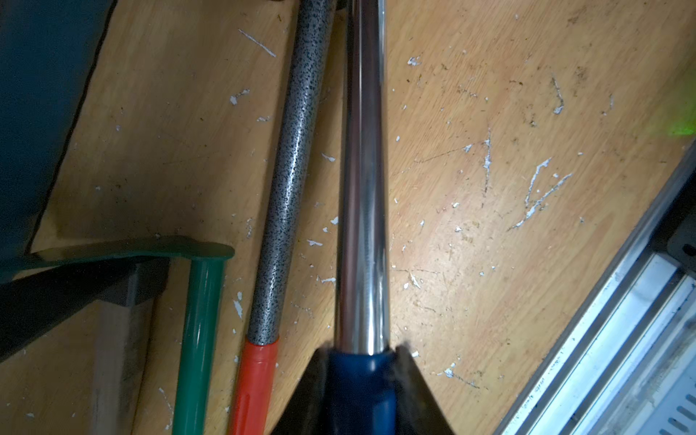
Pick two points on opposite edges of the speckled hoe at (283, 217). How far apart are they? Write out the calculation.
Physical span ≈ 2.0 cm
Edge pixels: (266, 214), (297, 220)
Span in pixels = sqrt((297 - 266)^2 + (220 - 214)^2) = 32 px
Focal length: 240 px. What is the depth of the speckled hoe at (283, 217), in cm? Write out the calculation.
Depth = focal length * physical span / span in pixels = 240 * 2.0 / 32 = 15.0 cm
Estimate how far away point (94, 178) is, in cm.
18.6
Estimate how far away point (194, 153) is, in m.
0.183
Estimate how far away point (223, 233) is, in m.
0.190
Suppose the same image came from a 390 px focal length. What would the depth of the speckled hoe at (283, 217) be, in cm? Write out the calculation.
Depth = focal length * physical span / span in pixels = 390 * 2.0 / 32 = 24.4 cm
